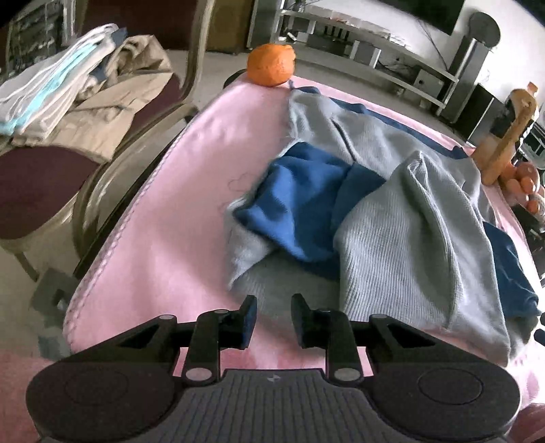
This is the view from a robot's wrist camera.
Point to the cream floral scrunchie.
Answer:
No cream floral scrunchie visible
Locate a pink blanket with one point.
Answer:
(177, 211)
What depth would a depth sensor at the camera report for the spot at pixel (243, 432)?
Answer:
Roughly 4.0 centimetres
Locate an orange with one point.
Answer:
(271, 65)
